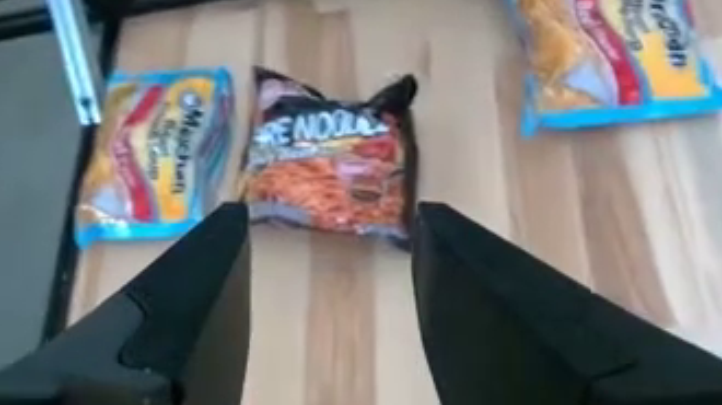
Along the gripper's pointing direction, the dark packet lies ahead of the fingertips by 12.6 inches.
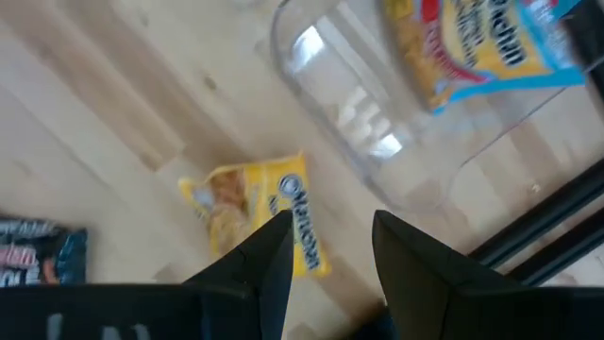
Along the gripper's pointing direction, the blue-and-orange packet at (481, 47) lies ahead of the fingertips by 5.6 inches.
